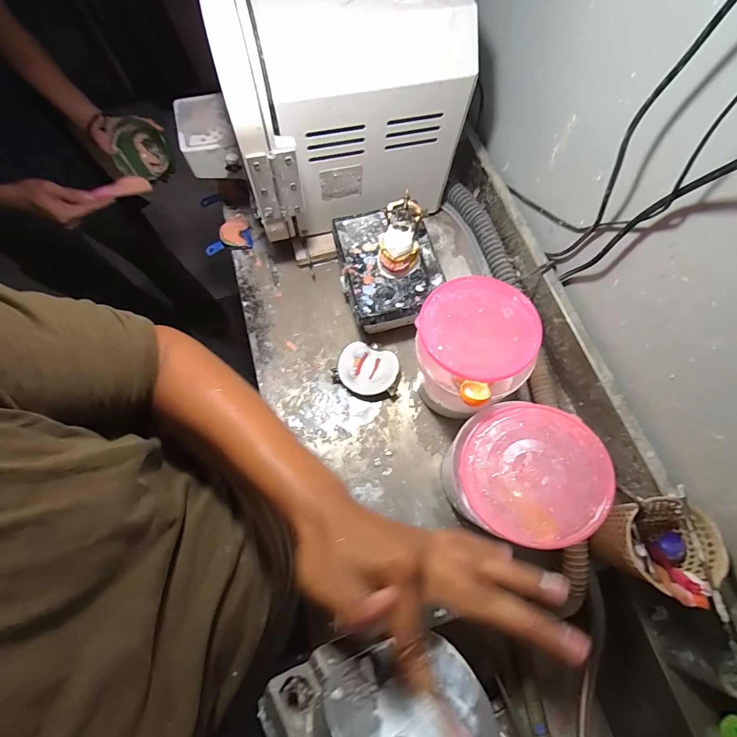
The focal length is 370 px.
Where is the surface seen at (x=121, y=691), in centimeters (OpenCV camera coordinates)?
(-14.8, 19.4, 21.9)

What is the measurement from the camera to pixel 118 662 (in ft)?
0.732

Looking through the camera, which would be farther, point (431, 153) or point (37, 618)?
point (431, 153)

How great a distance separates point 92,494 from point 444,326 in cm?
40.1

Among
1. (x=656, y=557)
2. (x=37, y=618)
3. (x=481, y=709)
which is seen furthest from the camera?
(x=656, y=557)

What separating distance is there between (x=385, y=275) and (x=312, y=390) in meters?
0.231

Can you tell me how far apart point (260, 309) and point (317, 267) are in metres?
0.138

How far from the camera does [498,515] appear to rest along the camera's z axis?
41.0 cm

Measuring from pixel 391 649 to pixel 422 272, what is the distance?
50.9 cm

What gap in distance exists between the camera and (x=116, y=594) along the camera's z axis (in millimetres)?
234

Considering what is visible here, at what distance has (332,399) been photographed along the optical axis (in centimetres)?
63.2

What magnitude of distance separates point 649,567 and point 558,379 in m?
0.286

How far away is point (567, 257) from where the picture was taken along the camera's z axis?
1.834 feet

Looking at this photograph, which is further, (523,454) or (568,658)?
(523,454)

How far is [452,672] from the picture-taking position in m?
0.233

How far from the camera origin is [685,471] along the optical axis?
0.459m

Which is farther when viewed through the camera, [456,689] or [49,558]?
[456,689]

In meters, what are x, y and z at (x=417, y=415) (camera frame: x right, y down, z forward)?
(0.084, 0.080, 0.618)

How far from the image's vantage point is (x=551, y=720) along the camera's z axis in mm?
710

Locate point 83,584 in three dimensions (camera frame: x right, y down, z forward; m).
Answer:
(-0.168, 0.128, 0.216)

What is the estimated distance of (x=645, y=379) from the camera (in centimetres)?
48.4

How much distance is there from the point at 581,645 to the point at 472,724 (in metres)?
0.076

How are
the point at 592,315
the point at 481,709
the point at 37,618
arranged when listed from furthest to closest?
the point at 592,315
the point at 481,709
the point at 37,618
